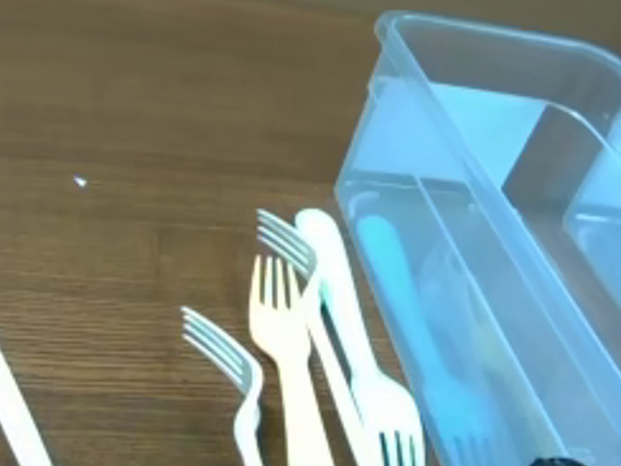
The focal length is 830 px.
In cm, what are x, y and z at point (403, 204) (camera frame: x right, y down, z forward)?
(3.9, -1.3, 38.7)

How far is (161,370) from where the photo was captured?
322 mm

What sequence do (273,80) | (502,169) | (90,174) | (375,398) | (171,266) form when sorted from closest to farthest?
(375,398)
(171,266)
(90,174)
(502,169)
(273,80)

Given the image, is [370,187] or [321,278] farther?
[370,187]

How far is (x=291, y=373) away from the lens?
0.335 metres

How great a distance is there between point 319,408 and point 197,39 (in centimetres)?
30.7

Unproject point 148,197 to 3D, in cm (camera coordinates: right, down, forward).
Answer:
(-8.0, -1.8, 40.3)

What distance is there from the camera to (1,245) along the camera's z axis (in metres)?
0.343

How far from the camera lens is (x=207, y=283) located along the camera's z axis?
0.369 m

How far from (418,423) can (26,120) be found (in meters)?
0.246

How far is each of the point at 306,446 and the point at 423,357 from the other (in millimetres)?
71

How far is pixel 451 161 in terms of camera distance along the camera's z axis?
1.105 ft

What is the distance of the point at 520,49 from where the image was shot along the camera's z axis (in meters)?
0.437

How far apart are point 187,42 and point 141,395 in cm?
30.4

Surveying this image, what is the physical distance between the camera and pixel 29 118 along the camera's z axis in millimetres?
422

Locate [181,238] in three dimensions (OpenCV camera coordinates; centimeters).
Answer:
(-6.1, 0.2, 38.8)

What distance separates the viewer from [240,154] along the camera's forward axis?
460mm

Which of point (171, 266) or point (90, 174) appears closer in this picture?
point (171, 266)

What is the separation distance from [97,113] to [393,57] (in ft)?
0.541

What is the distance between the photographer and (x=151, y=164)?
427mm

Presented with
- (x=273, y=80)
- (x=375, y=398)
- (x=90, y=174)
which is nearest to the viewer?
(x=375, y=398)

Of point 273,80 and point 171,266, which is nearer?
point 171,266

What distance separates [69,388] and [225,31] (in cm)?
33.9
